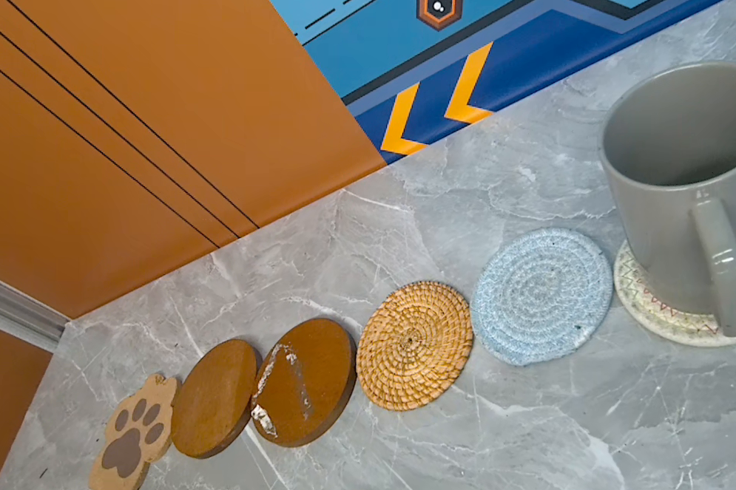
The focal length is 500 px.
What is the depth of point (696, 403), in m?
0.284
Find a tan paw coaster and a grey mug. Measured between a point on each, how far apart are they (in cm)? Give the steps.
Tan paw coaster: pixel (141, 424), depth ≈ 52.5 cm
Grey mug: pixel (694, 147), depth ≈ 27.9 cm
Difference in the image plane ≈ 49.7 cm
Depth difference = 52.5 − 27.9 = 24.6 cm
Straight-line distance = √(difference in the image plane² + depth difference²) = √(49.7² + 24.6²) = 55.5 cm
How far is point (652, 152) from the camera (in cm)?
28.0
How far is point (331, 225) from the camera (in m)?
0.555
